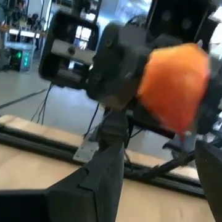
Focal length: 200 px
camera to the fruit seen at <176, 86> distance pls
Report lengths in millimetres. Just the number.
76
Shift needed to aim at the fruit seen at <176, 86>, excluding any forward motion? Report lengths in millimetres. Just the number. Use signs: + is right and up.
4, 39
